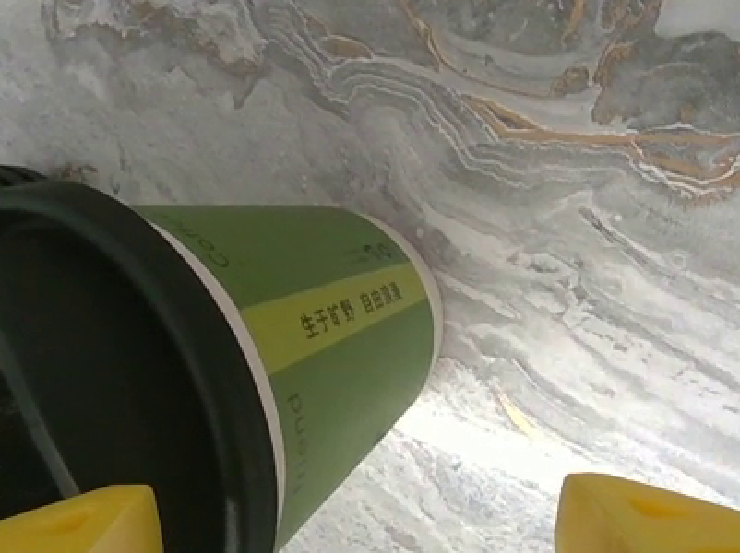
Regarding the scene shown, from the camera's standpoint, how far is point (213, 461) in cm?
10.3

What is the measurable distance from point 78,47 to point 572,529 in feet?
0.788

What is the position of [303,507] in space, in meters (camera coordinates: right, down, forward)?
(-0.012, 0.040, 0.126)

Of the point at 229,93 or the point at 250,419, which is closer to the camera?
the point at 250,419

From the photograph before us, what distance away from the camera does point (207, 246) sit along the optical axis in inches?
4.73

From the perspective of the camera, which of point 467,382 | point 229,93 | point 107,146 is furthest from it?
point 107,146

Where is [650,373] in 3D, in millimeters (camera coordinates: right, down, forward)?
(69, 24, 180)

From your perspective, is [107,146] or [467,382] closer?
[467,382]

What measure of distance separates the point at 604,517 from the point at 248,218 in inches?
3.62

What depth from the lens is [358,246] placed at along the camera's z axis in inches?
6.78

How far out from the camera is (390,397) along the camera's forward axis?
165mm

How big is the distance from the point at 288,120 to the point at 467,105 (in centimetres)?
5.8

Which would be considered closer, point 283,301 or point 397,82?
point 283,301

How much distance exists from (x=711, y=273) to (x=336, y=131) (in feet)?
0.350

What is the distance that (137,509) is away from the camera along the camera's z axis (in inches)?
3.41

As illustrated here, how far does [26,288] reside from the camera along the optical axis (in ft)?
0.334

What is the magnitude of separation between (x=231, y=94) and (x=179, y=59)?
25 mm

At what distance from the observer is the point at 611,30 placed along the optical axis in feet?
0.559

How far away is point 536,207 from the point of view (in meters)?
0.186

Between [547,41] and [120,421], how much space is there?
0.448 ft

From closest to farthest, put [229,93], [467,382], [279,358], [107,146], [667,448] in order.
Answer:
[279,358] < [667,448] < [467,382] < [229,93] < [107,146]

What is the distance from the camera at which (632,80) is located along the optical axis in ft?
0.559

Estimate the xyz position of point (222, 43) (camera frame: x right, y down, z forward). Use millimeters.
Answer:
(-47, -74, 225)
